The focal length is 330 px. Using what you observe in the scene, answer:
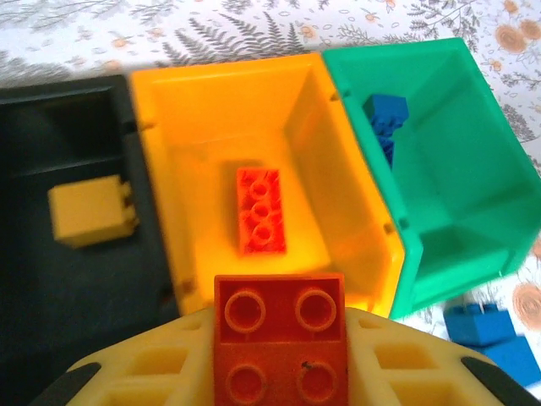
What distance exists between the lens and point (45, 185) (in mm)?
227

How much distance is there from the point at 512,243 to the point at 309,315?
0.230m

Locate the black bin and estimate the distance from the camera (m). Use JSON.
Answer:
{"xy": [68, 296], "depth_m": 0.209}

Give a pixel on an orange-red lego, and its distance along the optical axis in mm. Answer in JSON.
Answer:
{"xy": [280, 330], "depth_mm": 77}

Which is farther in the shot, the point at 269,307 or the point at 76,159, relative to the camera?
the point at 76,159

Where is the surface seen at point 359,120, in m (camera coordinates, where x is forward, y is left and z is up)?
(0.204, -0.053, 0.051)

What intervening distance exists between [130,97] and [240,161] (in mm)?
101

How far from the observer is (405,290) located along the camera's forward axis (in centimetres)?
20.2

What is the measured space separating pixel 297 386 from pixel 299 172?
0.673 feet

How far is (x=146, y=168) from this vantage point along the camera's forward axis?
169mm

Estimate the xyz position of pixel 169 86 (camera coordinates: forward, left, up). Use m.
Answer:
(0.188, 0.060, 0.067)

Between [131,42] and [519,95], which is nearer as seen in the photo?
[131,42]

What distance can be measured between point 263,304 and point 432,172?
0.878 ft

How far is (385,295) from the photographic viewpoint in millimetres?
198

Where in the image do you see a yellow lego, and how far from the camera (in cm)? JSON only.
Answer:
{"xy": [87, 211], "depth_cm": 19.8}

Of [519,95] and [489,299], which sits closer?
[489,299]

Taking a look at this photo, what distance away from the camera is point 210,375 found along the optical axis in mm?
68

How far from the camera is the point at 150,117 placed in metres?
0.176

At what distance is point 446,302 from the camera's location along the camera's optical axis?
0.264m

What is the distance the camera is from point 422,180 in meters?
0.293

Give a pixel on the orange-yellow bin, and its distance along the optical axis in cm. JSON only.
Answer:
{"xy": [211, 110], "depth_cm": 22.3}
